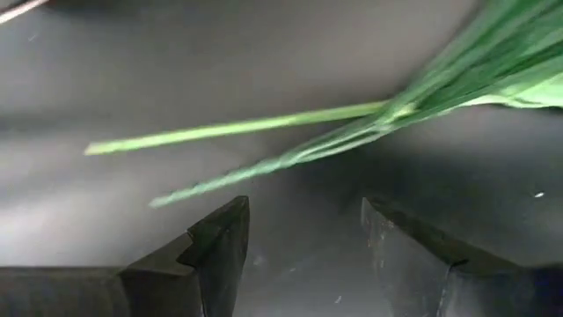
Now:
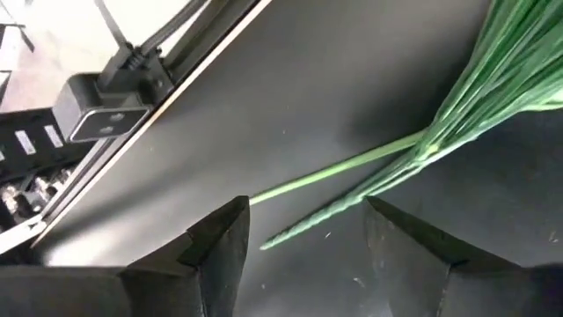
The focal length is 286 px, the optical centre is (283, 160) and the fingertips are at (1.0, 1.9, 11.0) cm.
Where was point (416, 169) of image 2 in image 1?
[373, 136]
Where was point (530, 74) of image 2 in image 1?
[520, 51]
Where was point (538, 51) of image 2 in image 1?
[539, 29]
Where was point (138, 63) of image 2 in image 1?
out of view
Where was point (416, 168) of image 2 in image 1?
[373, 134]
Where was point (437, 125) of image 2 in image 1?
[419, 84]
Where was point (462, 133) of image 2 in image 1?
[440, 100]
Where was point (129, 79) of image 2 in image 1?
out of view
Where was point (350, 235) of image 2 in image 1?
[269, 203]
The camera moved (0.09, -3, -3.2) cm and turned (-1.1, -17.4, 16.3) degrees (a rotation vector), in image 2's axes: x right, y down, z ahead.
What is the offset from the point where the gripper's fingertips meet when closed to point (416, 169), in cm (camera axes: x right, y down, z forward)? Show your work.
In image 1: (373, 136)
Lens distortion: small
Without the rotation = (373, 136) rotated by (1.1, 17.4, -16.3) degrees = (468, 84)
Parallax in y = 84 − 169 = -85 px
Pixels from centre = 84 − 160 = -76 px
Depth = (focal length × move down − pixels from centre × move ahead) / parallax = (286 × (-3) − (-76) × (-3.2)) / (-85) = (-858 − 243.2) / (-85) = -1101.2 / (-85) = 13.0 cm
Right of the camera = (x − centre x) × depth / focal length = (416 − 283) × 13.0 / 286 = 6.0 cm
Down from the camera = (y − centre y) × depth / focal length = (169 − 160) × 13.0 / 286 = 0.4 cm
Offset = (right, down, depth) − fingertips = (6.0, 0.4, 13.0) − (1.0, 1.9, 11.0) = (5.0, -1.5, 2.0) cm
Between the fingers? no
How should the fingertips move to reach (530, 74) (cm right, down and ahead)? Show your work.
In image 1: (520, 51)
Lens distortion: small
Without the rotation = (520, 51) rotated by (1.1, 17.4, -16.3) degrees = (660, -101)
Parallax in y = -101 − 74 = -175 px
Pixels from centre = -101 − 160 = -261 px
Depth = (focal length × move down − pixels from centre × move ahead) / parallax = (286 × (-3) − (-261) × (-3.2)) / (-175) = (-858 − 835.2) / (-175) = -1693.2 / (-175) = 9.7 cm
Right of the camera ≈ 8.5 cm
Down from the camera ≈ -3.0 cm
Offset = (right, down, depth) − fingertips = (8.5, -3.0, 9.7) − (1.0, 1.9, 11.0) = (7.5, -4.9, -1.3) cm
Between the fingers? no
